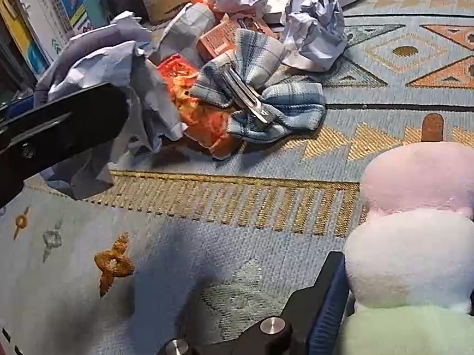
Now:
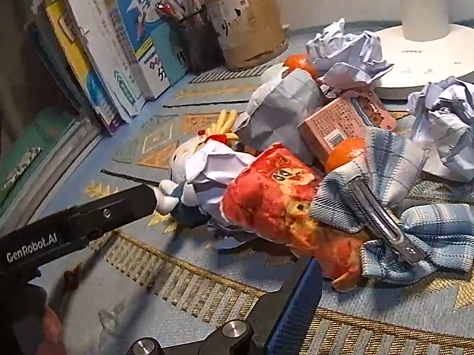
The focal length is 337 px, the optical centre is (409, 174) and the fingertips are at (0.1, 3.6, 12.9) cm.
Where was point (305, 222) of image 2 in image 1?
[190, 104]
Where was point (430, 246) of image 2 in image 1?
[284, 113]
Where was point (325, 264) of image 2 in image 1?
[204, 134]
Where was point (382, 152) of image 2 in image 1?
[249, 47]
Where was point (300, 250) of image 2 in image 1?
[186, 126]
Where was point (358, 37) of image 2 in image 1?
out of view
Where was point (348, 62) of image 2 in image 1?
out of view
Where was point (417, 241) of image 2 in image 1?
[271, 109]
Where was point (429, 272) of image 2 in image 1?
[283, 134]
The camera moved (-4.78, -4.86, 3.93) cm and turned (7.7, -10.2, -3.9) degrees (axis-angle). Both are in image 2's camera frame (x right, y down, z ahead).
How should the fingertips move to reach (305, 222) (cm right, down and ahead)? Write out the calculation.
Match in image 1: (190, 104)
Lens distortion: too large to triangulate
Depth ~ 15.2 cm
Right of the camera ~ -4.9 cm
Down from the camera ~ 2.3 cm
Offset = (right, down, depth) - fingertips = (-4.9, 2.3, 15.2) - (0.1, 3.6, 12.9) = (-5.0, -1.3, 2.3) cm
Is that point where the fingertips would close? no
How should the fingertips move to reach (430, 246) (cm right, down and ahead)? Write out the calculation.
Match in image 1: (284, 113)
Lens distortion: small
Corrected for the turn = (284, 113) rotated by (-7.7, 10.2, 3.9) degrees = (353, 155)
Shift in y = 155 - 246 = -91 px
Pixels from centre = 155 - 174 = -19 px
Depth = (focal length * move down - pixels from centre * move ahead) / shift = (337 * (-4.86) - (-19) * 3.93) / (-91) = (-1637.82 - (-74.67)) / (-91) = -1563.15 / (-91) = 17.2 cm
Right of the camera = (x - centre x) * depth / focal length = (430 - 409) * 17.2 / 337 = 1.1 cm
Down from the camera = (y - centre y) * depth / focal length = (246 - 174) * 17.2 / 337 = 3.7 cm
Offset = (right, down, depth) - fingertips = (1.1, 3.7, 17.2) - (0.1, 3.6, 12.9) = (1.0, 0.1, 4.3) cm
Is that point where the fingertips would close? no
